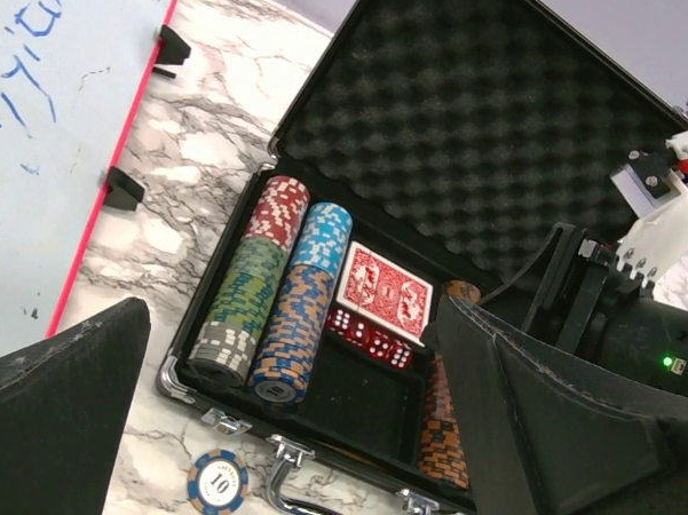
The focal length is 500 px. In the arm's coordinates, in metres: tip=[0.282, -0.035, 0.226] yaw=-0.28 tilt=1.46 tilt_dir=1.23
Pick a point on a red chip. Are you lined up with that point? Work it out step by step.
Red chip: pixel (283, 203)
Going straight down, the gripper lands at: (143, 441)
Gap right in the picture ≈ 0.067 m
Gap up in the picture ≈ 0.175 m
Picture right, in the arm's axes = (cos(yaw), sin(yaw)) = (cos(-0.28), sin(-0.28)) = (0.961, -0.276)
Picture up, in the arm's axes = (-sin(yaw), cos(yaw)) = (0.276, 0.961)
Move = gap right × picture right + gap up × picture up = 0.067 × (0.961, -0.276) + 0.175 × (0.276, 0.961) = (0.113, 0.150) m
New position = tip + move = (0.282, -0.035) + (0.113, 0.150) = (0.395, 0.115) m
Distance to move = √(0.113² + 0.150²) = 0.188 m
Lined up (within 0.02 m)? 0.188 ≥ 0.02, so no
